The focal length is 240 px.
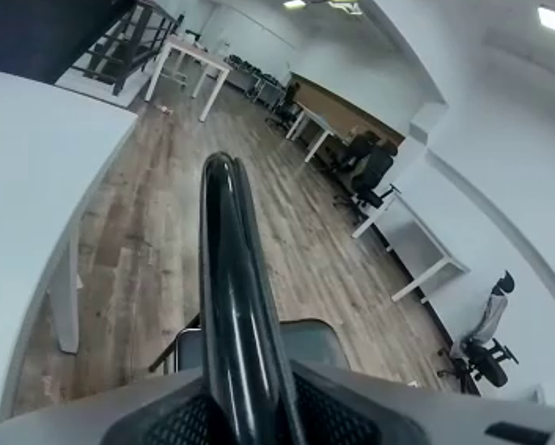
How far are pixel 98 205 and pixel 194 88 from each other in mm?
3944

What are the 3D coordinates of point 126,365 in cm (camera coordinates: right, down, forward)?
(-50.9, 48.2, 61.8)

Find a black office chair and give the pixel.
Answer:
(51, 2)

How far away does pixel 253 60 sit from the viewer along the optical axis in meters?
5.555

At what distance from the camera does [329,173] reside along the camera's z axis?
4566 millimetres

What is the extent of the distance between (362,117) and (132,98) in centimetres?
390.4

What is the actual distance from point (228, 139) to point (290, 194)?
1.077 m

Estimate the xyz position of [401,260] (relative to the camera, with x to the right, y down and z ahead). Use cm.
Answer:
(181.1, 51.8, 323.2)

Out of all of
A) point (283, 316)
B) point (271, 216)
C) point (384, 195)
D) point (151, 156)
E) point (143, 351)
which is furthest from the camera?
point (384, 195)

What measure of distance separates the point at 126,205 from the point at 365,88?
15.885ft

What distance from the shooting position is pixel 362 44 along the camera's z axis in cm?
460.6

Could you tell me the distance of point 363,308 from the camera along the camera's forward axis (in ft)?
5.919

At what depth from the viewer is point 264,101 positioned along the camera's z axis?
242.81 inches

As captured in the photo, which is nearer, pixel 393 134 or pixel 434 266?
pixel 434 266

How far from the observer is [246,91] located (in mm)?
6022

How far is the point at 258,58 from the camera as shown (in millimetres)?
5561

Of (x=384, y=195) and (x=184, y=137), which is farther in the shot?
(x=384, y=195)

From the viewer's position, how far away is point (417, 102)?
11.243ft
